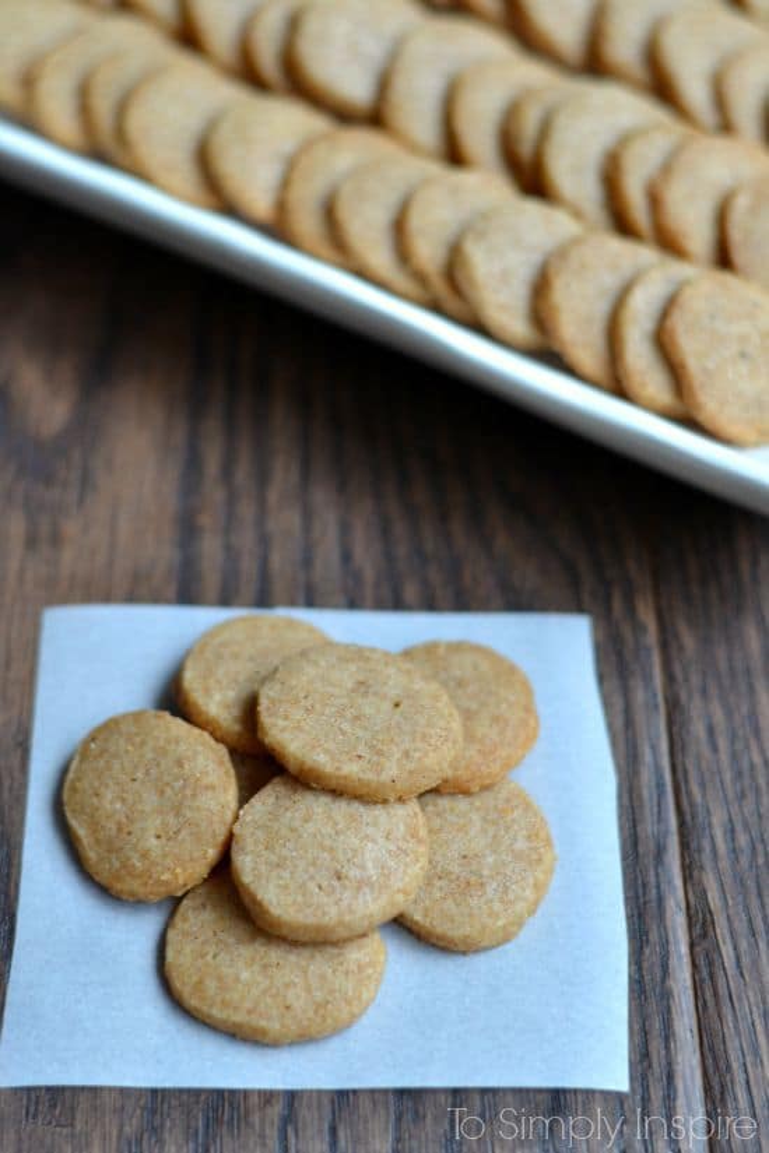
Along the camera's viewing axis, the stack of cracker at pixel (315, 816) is 37.8 centimeters out.
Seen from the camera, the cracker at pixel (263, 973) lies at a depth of 36.9 centimeters.
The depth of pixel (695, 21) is 49.4 centimeters.
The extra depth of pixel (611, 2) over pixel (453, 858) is 11.2 centimeters.
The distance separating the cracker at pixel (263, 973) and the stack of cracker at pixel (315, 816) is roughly 3.1 centimeters.
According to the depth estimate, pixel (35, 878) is 38.9 centimeters from the camera.
